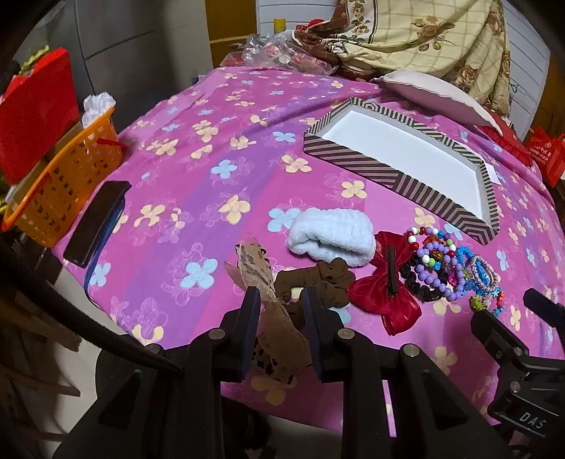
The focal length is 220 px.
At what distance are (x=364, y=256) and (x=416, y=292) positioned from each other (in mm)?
69

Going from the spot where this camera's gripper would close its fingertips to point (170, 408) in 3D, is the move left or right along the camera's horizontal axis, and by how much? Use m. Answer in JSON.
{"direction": "left", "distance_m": 0.037}

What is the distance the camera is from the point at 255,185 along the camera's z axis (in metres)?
0.281

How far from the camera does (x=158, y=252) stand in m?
0.225

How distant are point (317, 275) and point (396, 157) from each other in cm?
27.1

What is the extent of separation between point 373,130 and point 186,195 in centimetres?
35.9

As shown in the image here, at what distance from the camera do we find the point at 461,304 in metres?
0.180

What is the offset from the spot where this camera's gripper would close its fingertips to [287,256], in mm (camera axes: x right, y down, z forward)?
(5, -15, 92)

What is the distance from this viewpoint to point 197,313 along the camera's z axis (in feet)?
0.617

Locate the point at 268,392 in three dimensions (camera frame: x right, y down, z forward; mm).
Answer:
(-12, 131, 149)

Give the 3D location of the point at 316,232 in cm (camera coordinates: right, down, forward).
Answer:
(3.0, -0.4, 19.3)

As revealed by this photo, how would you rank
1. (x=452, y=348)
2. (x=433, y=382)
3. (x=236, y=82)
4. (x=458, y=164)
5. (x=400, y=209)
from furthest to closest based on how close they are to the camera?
(x=236, y=82), (x=458, y=164), (x=400, y=209), (x=452, y=348), (x=433, y=382)

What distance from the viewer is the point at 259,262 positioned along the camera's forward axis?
0.186 m

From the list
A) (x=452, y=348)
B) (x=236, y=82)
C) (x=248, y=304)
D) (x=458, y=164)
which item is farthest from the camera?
(x=236, y=82)

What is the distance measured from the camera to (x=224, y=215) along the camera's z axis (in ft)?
0.827

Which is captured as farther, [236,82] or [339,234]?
[236,82]

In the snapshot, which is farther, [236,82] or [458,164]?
[236,82]

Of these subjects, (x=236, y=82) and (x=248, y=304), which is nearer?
(x=248, y=304)

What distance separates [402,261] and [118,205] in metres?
0.389

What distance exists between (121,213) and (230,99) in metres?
0.399

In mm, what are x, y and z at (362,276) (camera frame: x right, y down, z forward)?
(81, 40, 208)

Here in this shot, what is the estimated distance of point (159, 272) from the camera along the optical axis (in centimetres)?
21.1

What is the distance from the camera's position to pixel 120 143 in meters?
0.310

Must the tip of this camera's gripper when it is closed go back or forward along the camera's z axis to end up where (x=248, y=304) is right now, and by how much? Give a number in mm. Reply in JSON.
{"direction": "back", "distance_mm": 32}

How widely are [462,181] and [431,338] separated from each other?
0.308 m

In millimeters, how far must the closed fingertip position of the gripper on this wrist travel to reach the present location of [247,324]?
47

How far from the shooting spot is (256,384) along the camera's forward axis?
153 millimetres
